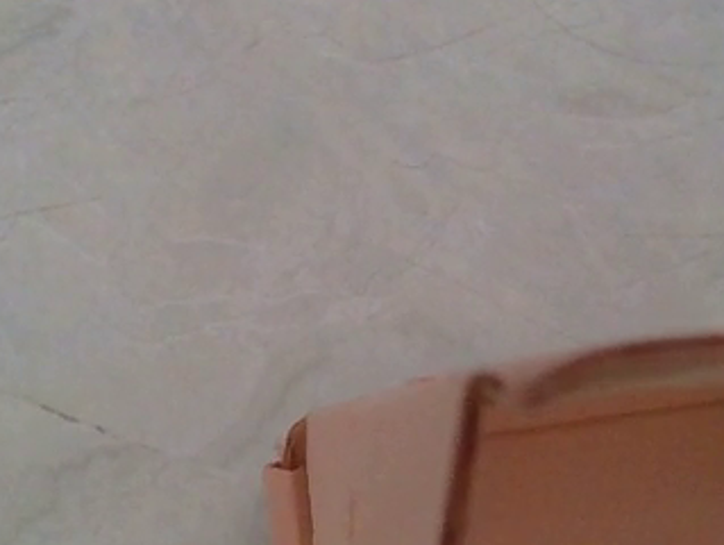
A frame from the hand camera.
Q1. How much distance separates the camera from the spot at x=695, y=521? I need it in inches. Just the number.
A1. 8.9

Q2. distance from camera to the spot at x=41, y=173? I need it in inches. Just the number.
A2. 9.8

Q3. Is the spot at x=643, y=516 more remote from the camera than the spot at x=384, y=76? Answer yes or no.
A3. no

Q4. Estimate the camera's range to the spot at x=135, y=441. I need it in inches. Just the number.
A4. 8.7

Q5. Am I right that the spot at x=529, y=255 is closer to the camera than the spot at x=128, y=482, or not? Answer yes or no.
A5. no

Q6. how far apart the spot at x=128, y=482 and the spot at x=643, y=516
I need it in inches. Just the number.
A6. 5.1

